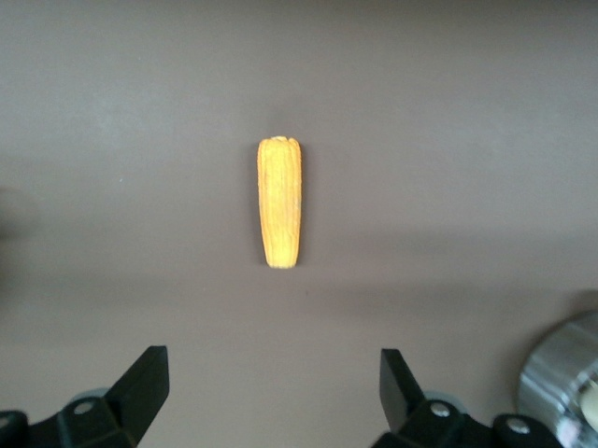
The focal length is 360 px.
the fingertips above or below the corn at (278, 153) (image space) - below
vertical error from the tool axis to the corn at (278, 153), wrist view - 11.2 cm up
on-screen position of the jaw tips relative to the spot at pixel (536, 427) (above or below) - above
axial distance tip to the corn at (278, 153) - 25.7 cm
